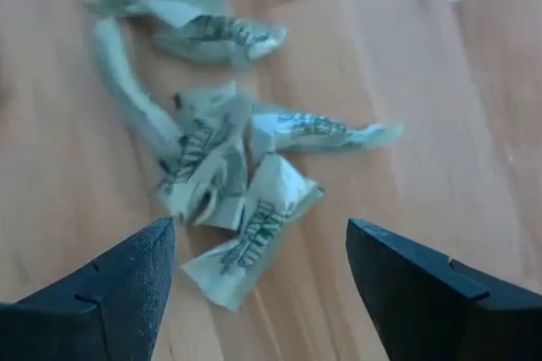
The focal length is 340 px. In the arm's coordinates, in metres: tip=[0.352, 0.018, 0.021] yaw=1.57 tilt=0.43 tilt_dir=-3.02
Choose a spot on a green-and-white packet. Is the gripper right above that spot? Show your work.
Green-and-white packet: at (225, 270)
Going straight down, the gripper lands at: (260, 224)
Gap right in the image ≈ -0.013 m
Gap up in the image ≈ -0.018 m
Image right, in the arm's axes = (cos(yaw), sin(yaw)) = (cos(1.57), sin(1.57)) = (0.001, 1.000)
Image up, in the arm's axes = (-sin(yaw), cos(yaw)) = (-1.000, 0.001)
Move = gap right × image right + gap up × image up = -0.013 × (0.001, 1.000) + (-0.018) × (-1.000, 0.001) = (0.018, -0.013) m
Goal = tip + move = (0.352, 0.018) + (0.018, -0.013) = (0.370, 0.005) m
Length of the move = √(0.018² + (-0.013)²) = 0.022 m
Lined up (within 0.02 m)? 0.022 ≥ 0.02, so no
